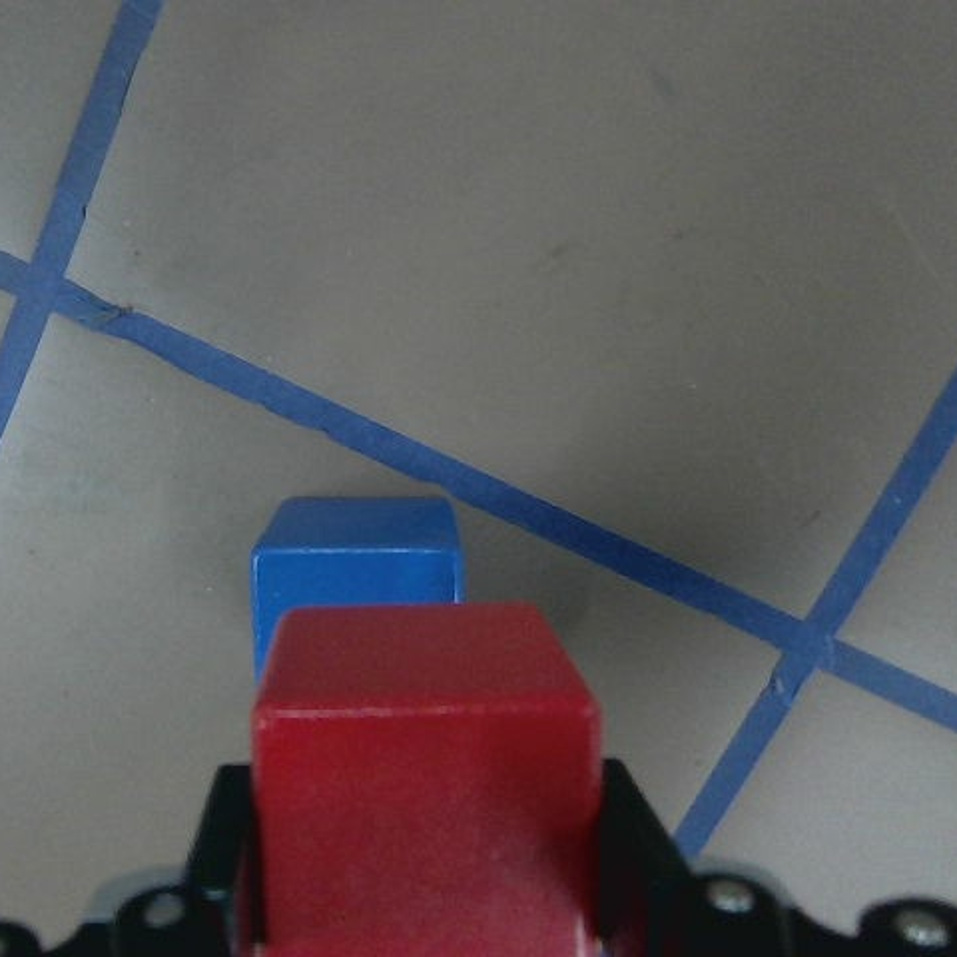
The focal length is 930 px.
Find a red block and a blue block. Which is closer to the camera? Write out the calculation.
Red block: pixel (425, 760), depth ≈ 13.1 cm
Blue block: pixel (357, 573), depth ≈ 21.1 cm
Compare the depths: 13.1 < 21.1
Closer to the camera: red block
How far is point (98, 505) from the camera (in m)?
0.265
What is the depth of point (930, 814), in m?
0.268
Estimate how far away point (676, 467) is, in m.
0.252
